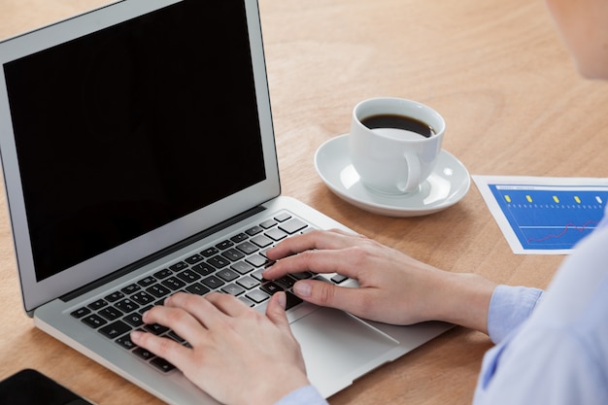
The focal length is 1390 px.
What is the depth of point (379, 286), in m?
1.257
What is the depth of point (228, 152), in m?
1.358
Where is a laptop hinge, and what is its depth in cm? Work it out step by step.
Pixel: (160, 253)
Edges: (59, 298), (263, 207)
Size in pixels = √((263 - 59)² + (298 - 207)²) = 223 px
Actual size ≈ 20.7 cm
Distance = focal length × actual size / size in pixels = 1390 × 20.7 / 223 = 129.0 cm
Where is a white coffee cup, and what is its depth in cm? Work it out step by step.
Pixel: (394, 144)
Edges: (391, 193), (397, 98)
Size in pixels = √((397 - 391)² + (193 - 98)²) = 95 px
Actual size ≈ 9.8 cm
Distance = focal length × actual size / size in pixels = 1390 × 9.8 / 95 = 143.4 cm
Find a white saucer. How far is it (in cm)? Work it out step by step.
Pixel: (385, 204)
Edges: (317, 171), (464, 194)
Size in pixels = √((464 - 317)² + (194 - 171)²) = 149 px
Actual size ≈ 15.7 cm
Distance = focal length × actual size / size in pixels = 1390 × 15.7 / 149 = 146.5 cm
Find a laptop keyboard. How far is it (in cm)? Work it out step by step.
Pixel: (198, 279)
Edges: (91, 327), (311, 228)
Size in pixels = √((311 - 91)² + (327 - 228)²) = 241 px
Actual size ≈ 22.1 cm
Distance = focal length × actual size / size in pixels = 1390 × 22.1 / 241 = 127.5 cm
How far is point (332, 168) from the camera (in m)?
1.483
